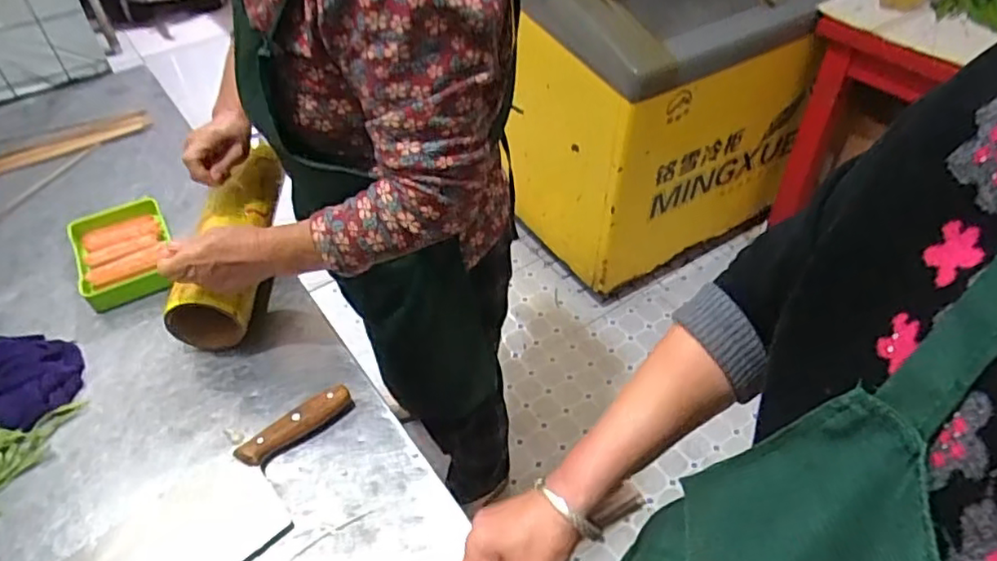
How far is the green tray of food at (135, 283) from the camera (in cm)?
88.0
